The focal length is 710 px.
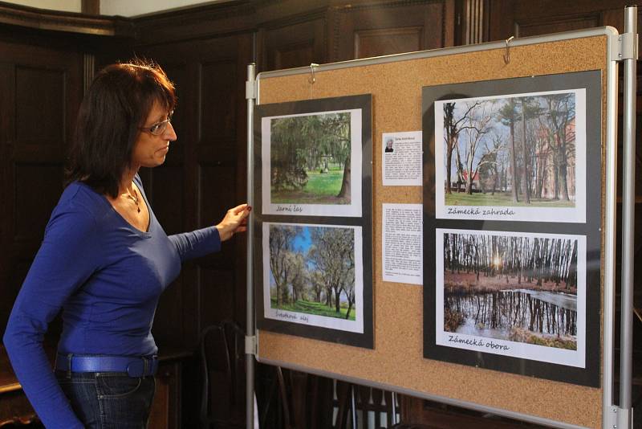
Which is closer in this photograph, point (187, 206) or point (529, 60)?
point (529, 60)

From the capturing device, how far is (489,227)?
5.63ft

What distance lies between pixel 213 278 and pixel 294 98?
1.37 meters

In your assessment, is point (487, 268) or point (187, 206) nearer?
point (487, 268)

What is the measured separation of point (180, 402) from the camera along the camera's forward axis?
10.6 feet

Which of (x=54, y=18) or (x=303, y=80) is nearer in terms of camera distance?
(x=303, y=80)

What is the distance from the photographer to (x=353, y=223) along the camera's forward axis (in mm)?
2002

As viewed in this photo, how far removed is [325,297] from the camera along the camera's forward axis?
209cm

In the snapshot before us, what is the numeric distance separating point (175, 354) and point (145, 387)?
147 cm

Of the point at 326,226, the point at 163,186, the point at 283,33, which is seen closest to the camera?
the point at 326,226

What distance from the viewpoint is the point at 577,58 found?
5.23ft

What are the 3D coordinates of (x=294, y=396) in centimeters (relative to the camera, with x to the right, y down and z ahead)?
(-11, 72, 282)

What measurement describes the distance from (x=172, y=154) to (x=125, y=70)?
5.56 feet

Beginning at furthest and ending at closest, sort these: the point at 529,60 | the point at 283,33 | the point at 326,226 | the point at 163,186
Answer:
the point at 163,186, the point at 283,33, the point at 326,226, the point at 529,60

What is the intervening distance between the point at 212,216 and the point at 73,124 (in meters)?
0.92

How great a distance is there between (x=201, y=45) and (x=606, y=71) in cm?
213

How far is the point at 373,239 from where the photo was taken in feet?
6.45

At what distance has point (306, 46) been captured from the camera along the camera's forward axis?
9.18 feet

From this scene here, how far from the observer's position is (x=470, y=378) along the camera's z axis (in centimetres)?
178

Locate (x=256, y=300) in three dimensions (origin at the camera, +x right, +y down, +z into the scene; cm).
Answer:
(-21, 27, 229)

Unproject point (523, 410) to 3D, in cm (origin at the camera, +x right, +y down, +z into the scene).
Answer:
(48, 47, 170)

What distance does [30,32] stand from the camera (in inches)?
133

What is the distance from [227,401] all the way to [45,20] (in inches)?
76.3
